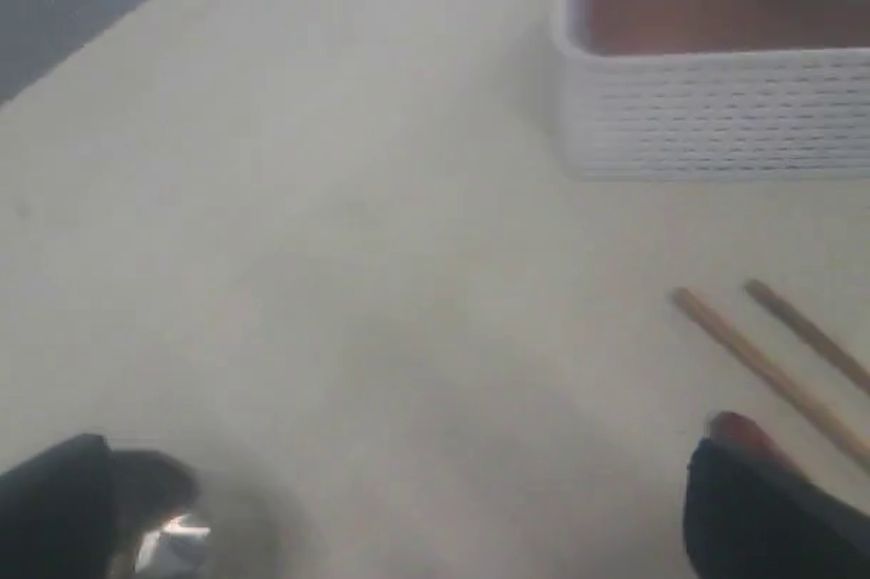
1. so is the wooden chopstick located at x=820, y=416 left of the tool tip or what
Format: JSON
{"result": false}
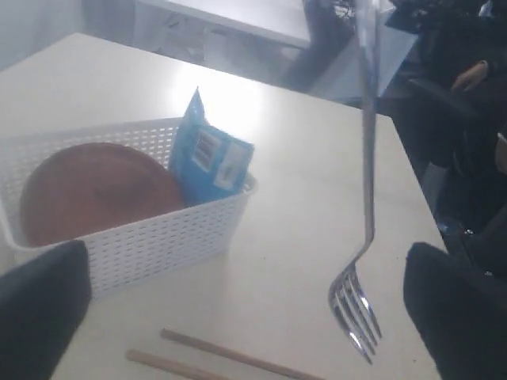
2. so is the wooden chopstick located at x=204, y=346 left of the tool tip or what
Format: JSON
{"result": true}
